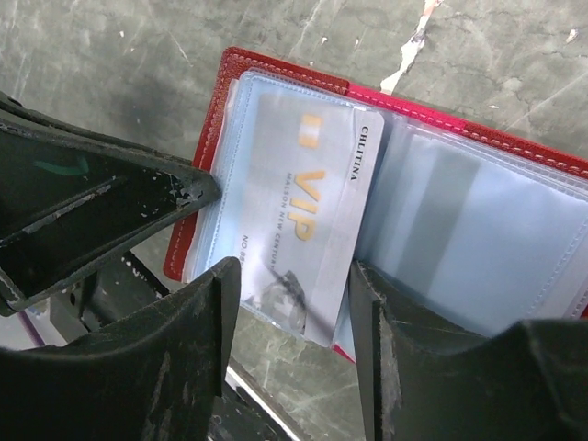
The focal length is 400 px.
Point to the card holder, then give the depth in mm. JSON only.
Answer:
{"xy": [482, 220], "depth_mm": 116}

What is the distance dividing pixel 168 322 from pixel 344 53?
0.349 feet

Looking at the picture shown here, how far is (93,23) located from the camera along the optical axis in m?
0.223

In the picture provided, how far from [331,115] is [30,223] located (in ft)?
0.366

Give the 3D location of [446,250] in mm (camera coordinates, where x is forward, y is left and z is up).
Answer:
(124, -48, -9)

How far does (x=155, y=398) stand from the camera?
0.070 m

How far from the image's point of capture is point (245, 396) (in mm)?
215

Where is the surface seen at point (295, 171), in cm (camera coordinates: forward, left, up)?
(14.9, -0.1, 1.8)

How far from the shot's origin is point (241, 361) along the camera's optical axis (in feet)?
0.696

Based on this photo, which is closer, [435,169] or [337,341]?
[435,169]

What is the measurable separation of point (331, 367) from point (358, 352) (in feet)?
0.213

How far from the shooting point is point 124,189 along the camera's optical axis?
0.155 m

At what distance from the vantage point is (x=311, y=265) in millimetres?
150

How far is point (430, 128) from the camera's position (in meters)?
0.124

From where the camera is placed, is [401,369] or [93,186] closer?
[401,369]

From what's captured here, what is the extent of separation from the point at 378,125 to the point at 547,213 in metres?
0.056

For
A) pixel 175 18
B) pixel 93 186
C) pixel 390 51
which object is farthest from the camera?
pixel 175 18

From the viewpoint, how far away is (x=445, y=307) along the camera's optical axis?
12.6 centimetres

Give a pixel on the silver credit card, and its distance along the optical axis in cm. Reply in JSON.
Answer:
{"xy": [308, 184], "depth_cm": 14.6}
